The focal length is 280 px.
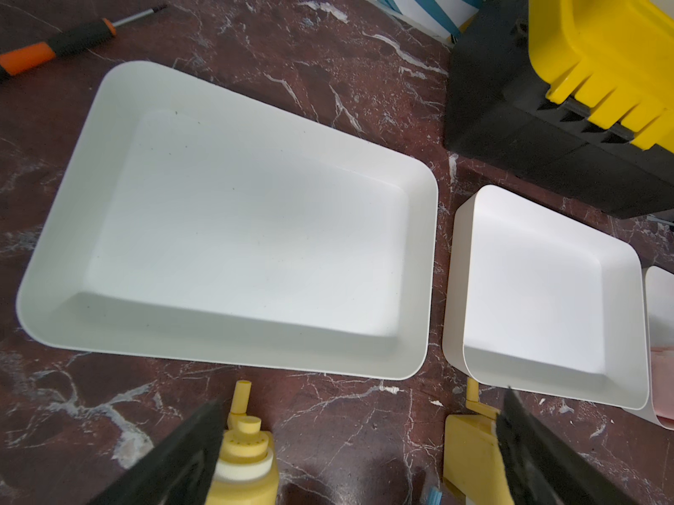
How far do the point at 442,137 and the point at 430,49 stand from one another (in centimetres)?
11.5

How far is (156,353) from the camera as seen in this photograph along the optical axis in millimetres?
188

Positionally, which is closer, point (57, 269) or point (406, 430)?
point (57, 269)

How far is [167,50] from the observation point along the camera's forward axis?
0.859 ft

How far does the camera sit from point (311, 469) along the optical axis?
0.235 meters

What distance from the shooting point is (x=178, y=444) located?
7.6cm

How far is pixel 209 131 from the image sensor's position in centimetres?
25.7

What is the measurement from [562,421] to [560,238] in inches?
8.20

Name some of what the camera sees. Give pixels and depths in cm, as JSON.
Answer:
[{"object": "yellow sharpeners", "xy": [243, 463], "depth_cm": 15.7}]

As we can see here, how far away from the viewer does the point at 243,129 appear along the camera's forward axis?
259 millimetres

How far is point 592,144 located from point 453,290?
0.185m

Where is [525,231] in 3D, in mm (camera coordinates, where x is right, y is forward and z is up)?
(239, 338, 25)

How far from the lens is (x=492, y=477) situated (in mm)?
208

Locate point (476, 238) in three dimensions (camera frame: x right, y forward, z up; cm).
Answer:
(16.4, 31.7, 1.5)

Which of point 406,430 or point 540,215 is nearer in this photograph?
point 406,430

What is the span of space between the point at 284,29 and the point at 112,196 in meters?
0.223

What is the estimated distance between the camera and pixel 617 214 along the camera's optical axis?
0.390 m

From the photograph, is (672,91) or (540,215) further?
(540,215)
